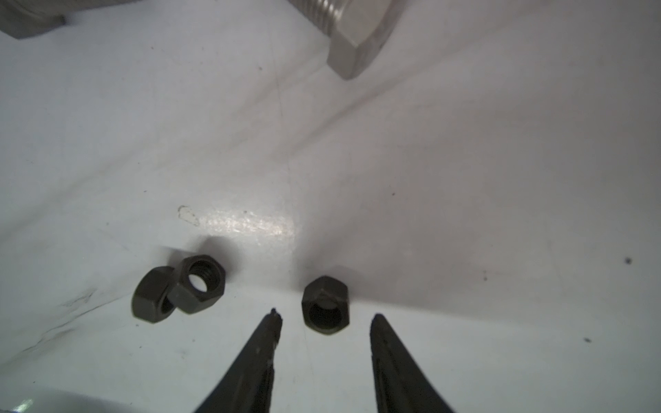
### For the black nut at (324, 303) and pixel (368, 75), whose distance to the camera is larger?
The more distant is the black nut at (324, 303).

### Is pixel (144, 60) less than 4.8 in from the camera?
Yes

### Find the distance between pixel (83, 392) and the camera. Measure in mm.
157 mm.

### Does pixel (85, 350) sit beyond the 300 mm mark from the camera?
No

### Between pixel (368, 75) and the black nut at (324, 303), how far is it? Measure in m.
Looks like 0.090 m.

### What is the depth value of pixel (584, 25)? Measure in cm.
Its depth is about 7.2 cm.

